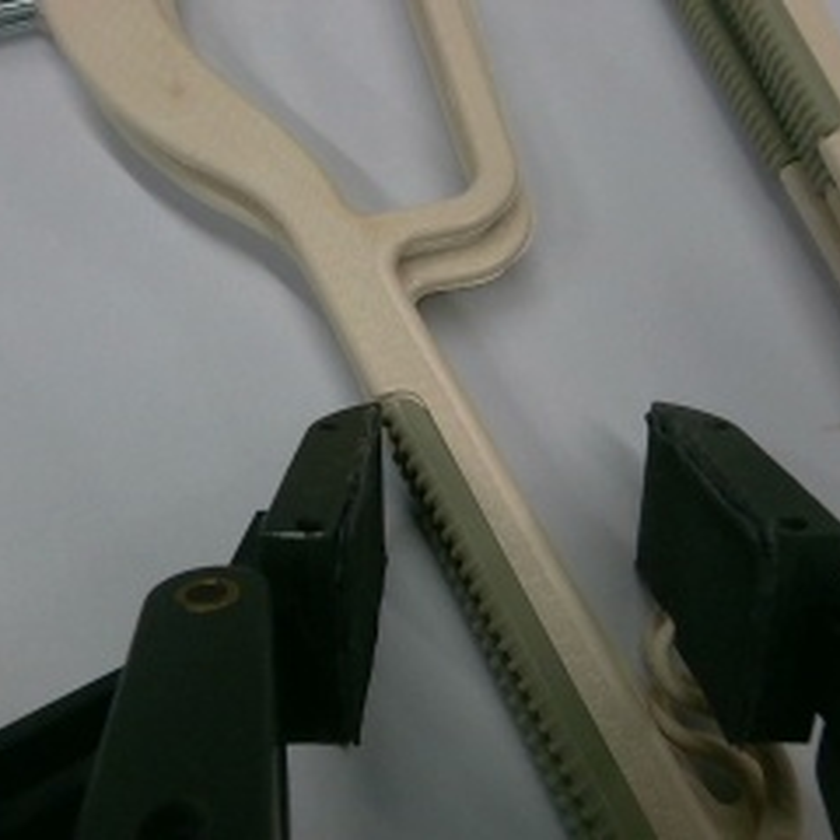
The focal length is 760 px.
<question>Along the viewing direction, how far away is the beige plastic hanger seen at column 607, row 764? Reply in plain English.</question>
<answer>0.089m.</answer>
